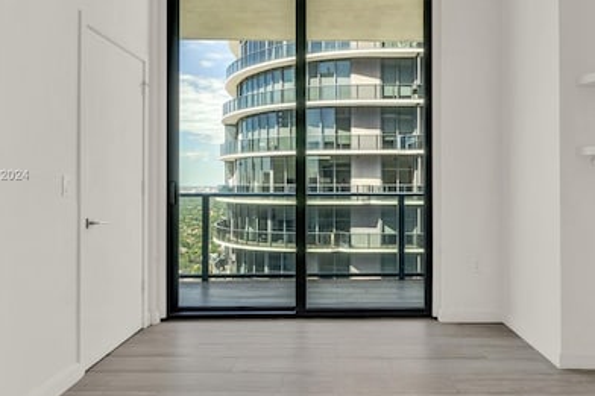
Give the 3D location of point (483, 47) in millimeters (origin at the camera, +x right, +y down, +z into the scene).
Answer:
(1393, -1126, 4207)

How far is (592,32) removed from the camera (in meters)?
3.12

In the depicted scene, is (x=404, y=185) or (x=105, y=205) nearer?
(x=105, y=205)

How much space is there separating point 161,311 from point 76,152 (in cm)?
172

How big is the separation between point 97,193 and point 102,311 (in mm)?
698

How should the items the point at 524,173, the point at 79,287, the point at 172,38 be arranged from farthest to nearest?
the point at 172,38, the point at 524,173, the point at 79,287

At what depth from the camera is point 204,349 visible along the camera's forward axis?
3.61 metres

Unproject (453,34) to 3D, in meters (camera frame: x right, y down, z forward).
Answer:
(1.17, -1.23, 4.21)

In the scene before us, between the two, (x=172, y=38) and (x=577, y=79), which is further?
(x=172, y=38)

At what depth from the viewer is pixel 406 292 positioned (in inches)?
182

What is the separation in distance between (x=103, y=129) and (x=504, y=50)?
2839mm

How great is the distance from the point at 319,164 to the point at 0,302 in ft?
8.54

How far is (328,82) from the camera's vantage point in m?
4.46

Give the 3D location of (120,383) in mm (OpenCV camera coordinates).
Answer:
(-904, 947, 3025)

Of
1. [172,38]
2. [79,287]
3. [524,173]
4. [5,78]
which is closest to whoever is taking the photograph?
[5,78]

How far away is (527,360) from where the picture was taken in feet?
10.9

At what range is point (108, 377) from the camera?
3119mm

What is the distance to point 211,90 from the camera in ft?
14.8

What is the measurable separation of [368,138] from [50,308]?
8.57 ft

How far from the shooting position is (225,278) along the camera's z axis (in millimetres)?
4724

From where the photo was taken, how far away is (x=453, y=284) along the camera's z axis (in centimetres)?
429

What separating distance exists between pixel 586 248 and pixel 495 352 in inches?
33.1

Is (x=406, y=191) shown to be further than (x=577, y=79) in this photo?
Yes
